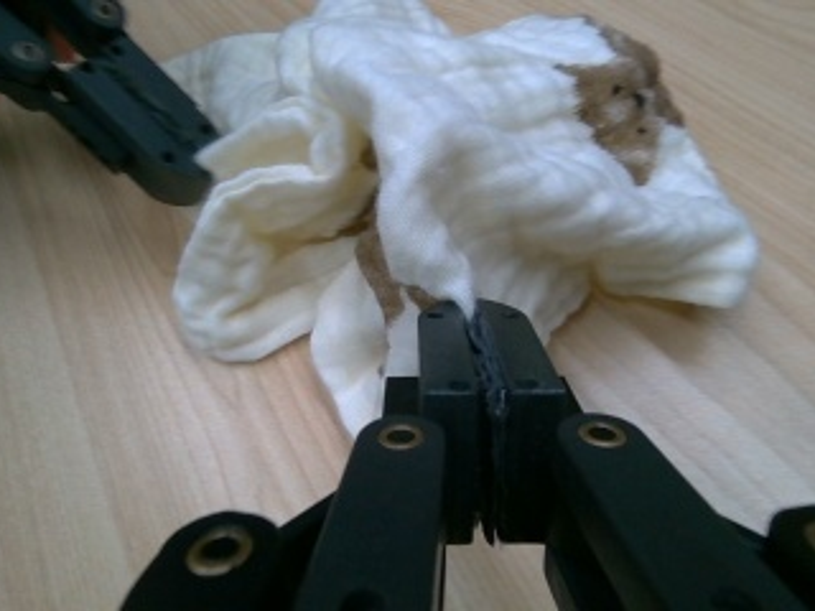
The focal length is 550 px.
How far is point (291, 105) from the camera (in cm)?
12.8
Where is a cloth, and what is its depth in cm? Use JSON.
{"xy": [446, 166], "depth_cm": 9.9}
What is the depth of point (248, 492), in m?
0.134
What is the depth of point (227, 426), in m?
0.144
